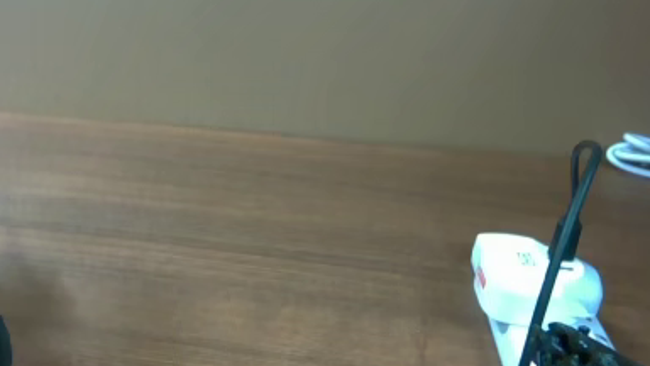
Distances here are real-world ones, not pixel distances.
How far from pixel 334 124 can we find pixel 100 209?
0.28 m

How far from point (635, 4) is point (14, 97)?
2.270ft

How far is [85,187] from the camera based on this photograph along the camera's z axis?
493mm

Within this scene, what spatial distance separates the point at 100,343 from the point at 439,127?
1.418 feet

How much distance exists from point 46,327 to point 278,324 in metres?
0.15

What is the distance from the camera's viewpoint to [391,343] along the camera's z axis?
1.192 ft

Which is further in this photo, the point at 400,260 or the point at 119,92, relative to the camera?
the point at 119,92

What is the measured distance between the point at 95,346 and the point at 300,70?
1.215 ft

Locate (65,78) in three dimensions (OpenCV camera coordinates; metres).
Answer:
(-0.306, -0.122, 0.613)

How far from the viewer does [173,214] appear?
1.542 ft

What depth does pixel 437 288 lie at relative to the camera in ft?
1.37

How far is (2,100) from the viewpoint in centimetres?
62.9

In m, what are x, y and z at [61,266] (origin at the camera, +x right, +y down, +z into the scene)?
(-0.195, 0.062, 0.394)

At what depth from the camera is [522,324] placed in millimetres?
348

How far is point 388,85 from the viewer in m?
0.61

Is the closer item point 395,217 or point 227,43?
point 395,217

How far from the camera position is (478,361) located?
0.36 meters

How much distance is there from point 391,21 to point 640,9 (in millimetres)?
246

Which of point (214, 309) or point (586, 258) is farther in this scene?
point (586, 258)

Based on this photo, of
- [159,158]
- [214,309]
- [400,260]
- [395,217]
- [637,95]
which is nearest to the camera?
[214,309]

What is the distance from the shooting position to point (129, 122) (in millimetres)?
629

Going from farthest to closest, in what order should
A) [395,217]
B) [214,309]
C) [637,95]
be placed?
[637,95], [395,217], [214,309]

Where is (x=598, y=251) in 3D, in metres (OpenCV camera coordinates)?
(0.225, 0.056, 0.479)
